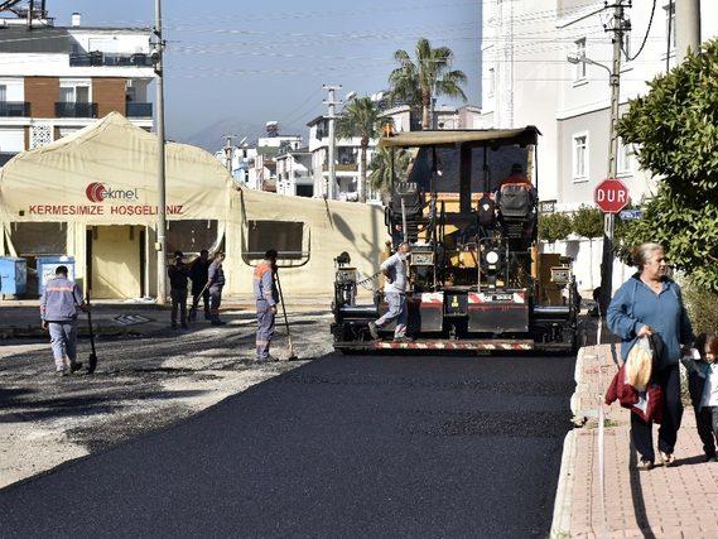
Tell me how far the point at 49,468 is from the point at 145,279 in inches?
1149

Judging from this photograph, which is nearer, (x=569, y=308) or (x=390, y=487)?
(x=390, y=487)

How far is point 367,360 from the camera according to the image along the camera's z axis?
66.4ft

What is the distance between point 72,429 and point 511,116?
134ft

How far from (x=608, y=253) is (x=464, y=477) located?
67.8 feet

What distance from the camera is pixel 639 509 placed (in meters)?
8.43

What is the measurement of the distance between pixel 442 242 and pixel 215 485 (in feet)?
39.1

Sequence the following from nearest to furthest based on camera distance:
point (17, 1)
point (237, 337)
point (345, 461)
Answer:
1. point (345, 461)
2. point (237, 337)
3. point (17, 1)

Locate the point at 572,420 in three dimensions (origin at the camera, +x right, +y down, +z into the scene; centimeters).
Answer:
(195, 138, 1319)

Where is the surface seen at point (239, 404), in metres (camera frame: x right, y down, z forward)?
(-1.24, 1.40, 14.92)

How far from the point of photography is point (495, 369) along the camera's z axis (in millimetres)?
18819

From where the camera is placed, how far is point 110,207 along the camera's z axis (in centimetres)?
3902

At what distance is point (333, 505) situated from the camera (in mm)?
9413

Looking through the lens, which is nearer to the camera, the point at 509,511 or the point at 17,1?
the point at 509,511

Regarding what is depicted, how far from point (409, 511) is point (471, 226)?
42.0 feet

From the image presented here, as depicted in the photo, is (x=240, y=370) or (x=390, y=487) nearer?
(x=390, y=487)

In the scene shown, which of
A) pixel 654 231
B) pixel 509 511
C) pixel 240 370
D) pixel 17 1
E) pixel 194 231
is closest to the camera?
pixel 509 511

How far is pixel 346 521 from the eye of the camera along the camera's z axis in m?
8.90

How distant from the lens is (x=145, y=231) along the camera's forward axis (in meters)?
40.1

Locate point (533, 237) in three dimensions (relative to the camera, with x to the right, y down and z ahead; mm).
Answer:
(2623, -475, 21736)

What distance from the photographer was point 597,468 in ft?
33.1

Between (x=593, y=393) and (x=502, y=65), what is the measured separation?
4047 centimetres

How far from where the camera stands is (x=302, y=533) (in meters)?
8.53
